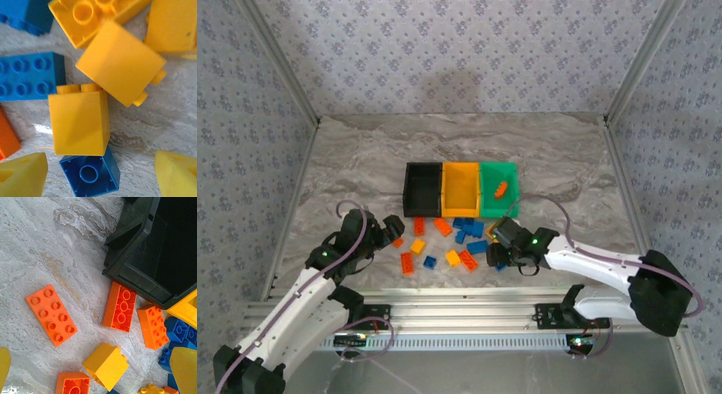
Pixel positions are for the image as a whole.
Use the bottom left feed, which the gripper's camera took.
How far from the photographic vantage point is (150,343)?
0.823ft

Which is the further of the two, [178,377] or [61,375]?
[61,375]

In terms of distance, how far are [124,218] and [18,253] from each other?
14.9cm

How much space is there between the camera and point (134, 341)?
24.9 centimetres

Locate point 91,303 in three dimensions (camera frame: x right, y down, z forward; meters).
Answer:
(-0.009, 0.010, 0.213)

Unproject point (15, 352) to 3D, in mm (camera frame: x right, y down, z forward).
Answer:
(-86, 59, 160)

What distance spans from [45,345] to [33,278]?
76 millimetres

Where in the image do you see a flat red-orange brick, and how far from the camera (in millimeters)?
[51,314], 174 millimeters

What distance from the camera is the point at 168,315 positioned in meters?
0.30

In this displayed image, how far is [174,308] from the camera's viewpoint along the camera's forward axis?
0.24 meters

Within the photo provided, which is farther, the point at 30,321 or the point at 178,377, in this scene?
the point at 30,321

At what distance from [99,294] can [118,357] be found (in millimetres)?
83

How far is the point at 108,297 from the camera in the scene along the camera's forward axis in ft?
0.75

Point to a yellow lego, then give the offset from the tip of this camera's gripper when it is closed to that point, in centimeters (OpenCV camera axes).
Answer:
(106,365), offset (1.4, 4.4, 8.9)

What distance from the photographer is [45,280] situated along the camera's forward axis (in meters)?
0.18

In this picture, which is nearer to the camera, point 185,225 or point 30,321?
point 30,321

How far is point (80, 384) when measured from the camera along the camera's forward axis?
0.590 feet

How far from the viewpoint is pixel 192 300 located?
33.8cm

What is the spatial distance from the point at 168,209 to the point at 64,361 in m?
0.29
